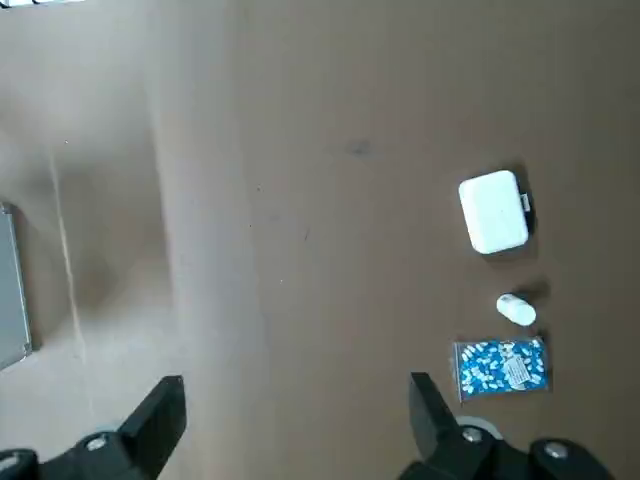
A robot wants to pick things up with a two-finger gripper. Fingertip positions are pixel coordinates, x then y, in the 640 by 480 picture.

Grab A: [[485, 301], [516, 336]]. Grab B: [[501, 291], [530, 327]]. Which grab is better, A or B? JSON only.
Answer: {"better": "B", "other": "slips"}

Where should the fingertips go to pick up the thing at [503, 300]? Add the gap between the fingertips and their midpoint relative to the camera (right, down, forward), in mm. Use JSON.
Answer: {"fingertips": [[505, 324], [525, 294]], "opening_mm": 52, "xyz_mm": [276, 97, 549]}

